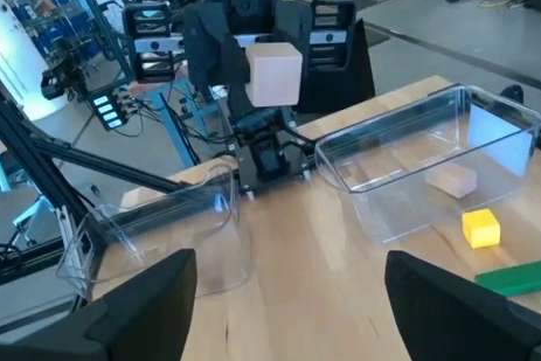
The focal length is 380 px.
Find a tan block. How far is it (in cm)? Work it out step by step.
Location: (276, 61)
Edge pixels: (274, 43), (274, 105)
Apparent size = 105 - 43 = 62 px
True size ≈ 4.6 cm
Distance from the camera = focal length * true size / apparent size = 380 * 4.6 / 62 = 28.2 cm
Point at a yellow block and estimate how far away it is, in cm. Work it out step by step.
Location: (481, 227)
Edge pixels: (477, 210), (484, 245)
Apparent size = sqrt((484 - 477)^2 + (245 - 210)^2) = 36 px
True size ≈ 4.1 cm
Distance from the camera = focal length * true size / apparent size = 380 * 4.1 / 36 = 43.3 cm
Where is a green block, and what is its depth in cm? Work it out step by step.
Location: (538, 276)
Edge pixels: (519, 265), (525, 293)
Apparent size = sqrt((525 - 519)^2 + (293 - 265)^2) = 29 px
True size ≈ 2.9 cm
Distance from the camera = focal length * true size / apparent size = 380 * 2.9 / 29 = 38.0 cm
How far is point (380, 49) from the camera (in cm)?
337.6
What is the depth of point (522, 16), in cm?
295.3
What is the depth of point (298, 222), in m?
0.57
